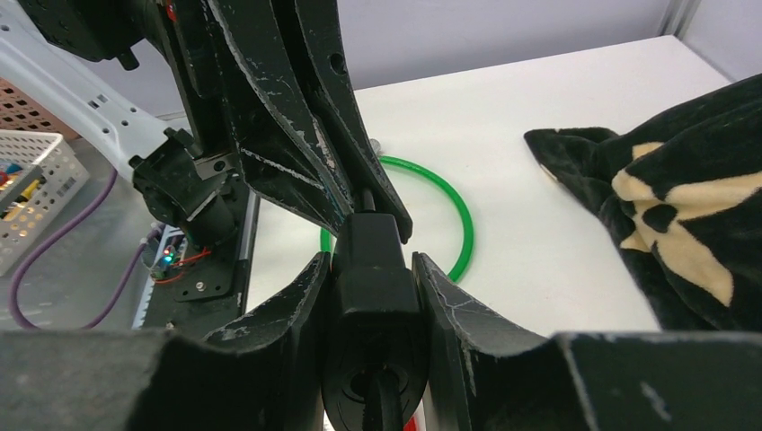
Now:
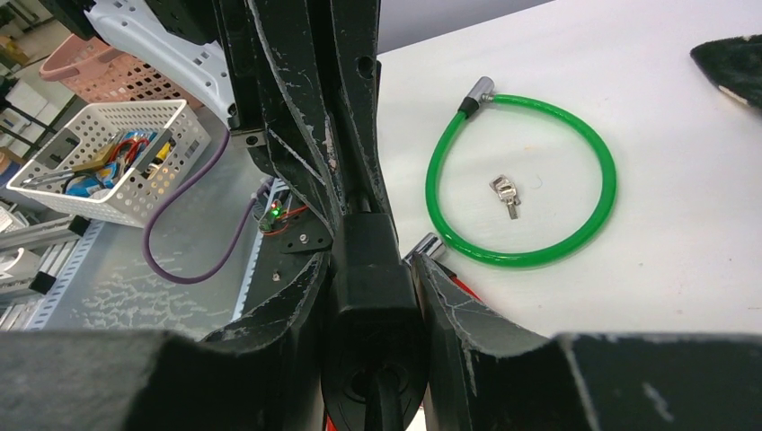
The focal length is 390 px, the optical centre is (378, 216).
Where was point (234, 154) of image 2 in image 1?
[119, 194]
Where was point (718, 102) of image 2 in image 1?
[541, 177]
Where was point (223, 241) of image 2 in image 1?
[105, 289]
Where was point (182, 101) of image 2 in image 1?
[58, 136]
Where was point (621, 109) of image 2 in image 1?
[477, 176]
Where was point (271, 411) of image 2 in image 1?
on the gripper
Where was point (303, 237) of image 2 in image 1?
[199, 285]
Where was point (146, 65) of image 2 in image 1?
[8, 90]
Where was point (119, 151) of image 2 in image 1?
out of view
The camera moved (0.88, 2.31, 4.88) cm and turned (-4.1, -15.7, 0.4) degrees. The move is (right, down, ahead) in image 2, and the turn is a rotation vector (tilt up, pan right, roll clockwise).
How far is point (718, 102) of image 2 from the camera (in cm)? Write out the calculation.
Match in image 1: (541, 177)
Lens distortion: small
With the camera's turn undone = (541, 177) rotated by (4.1, 15.7, -0.4) degrees = (689, 137)
Disparity in y = 137 - 102 = 35 px
Pixels from centre = 137 - 216 = -79 px
Depth = (focal length * move down - pixels from centre * move ahead) / disparity = (390 * 2.31 - (-79) * 4.88) / 35 = (900.9 - (-385.52)) / 35 = 1286.42 / 35 = 36.8 cm
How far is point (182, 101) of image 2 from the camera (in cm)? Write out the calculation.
Match in image 1: (58, 136)
Lens distortion: small
With the camera's turn undone = (58, 136) rotated by (4.1, 15.7, -0.4) degrees = (203, 123)
Disparity in y = 123 - 101 = 22 px
Pixels from centre = 123 - 216 = -93 px
Depth = (focal length * move down - pixels from centre * move ahead) / disparity = (390 * 2.31 - (-93) * 4.88) / 22 = (900.9 - (-453.84)) / 22 = 1354.74 / 22 = 61.6 cm
